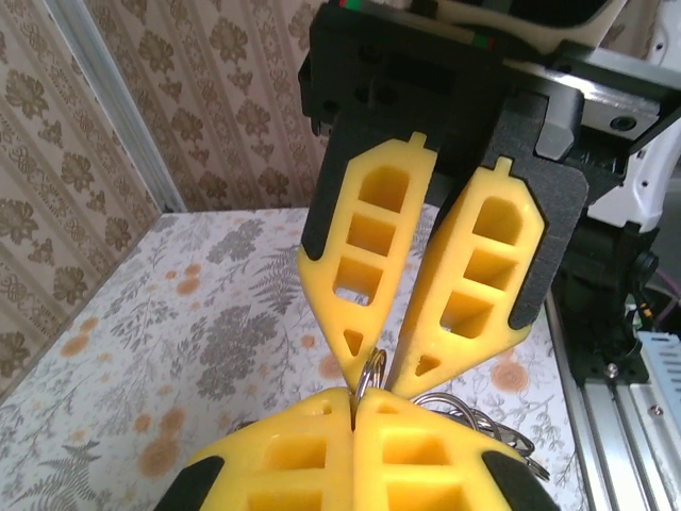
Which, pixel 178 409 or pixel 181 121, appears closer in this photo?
pixel 178 409

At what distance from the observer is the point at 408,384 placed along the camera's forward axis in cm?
10.0

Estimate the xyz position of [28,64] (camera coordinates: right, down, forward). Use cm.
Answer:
(-48.9, -29.6, 63.5)

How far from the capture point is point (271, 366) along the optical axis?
526 millimetres

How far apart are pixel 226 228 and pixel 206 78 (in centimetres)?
27.0

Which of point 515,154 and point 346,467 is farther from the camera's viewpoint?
point 515,154

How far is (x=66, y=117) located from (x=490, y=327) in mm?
823

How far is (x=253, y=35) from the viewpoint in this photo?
0.666 metres

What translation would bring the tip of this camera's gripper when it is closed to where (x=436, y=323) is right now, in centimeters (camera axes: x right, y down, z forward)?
(2.0, -1.8, 0.6)

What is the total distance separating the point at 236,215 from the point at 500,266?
0.764m

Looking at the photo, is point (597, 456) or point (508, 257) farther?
point (597, 456)

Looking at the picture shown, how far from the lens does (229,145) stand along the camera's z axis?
32.04 inches

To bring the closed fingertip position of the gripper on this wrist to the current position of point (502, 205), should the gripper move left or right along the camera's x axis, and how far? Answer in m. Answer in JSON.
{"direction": "right", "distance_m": 0.037}

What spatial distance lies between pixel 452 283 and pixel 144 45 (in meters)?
0.807

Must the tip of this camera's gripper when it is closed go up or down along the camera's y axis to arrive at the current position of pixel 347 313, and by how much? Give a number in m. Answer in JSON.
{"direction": "up", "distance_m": 0.020}

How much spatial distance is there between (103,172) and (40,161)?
0.122m

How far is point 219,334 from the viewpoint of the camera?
584mm

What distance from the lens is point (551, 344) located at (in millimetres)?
482

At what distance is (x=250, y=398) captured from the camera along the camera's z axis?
0.496m

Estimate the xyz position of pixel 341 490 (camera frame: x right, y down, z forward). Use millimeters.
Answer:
(0, 32, 56)

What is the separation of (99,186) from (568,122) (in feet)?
2.765

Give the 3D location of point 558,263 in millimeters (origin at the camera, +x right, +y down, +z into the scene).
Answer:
(51, 2, 98)

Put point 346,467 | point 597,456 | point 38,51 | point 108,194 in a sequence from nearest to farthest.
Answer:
1. point 346,467
2. point 597,456
3. point 38,51
4. point 108,194

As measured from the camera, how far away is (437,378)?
0.328 feet

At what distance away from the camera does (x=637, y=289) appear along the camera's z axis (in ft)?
1.351

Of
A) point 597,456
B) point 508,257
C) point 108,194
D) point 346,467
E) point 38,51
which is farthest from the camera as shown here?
point 108,194

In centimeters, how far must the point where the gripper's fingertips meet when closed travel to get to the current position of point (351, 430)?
2.2
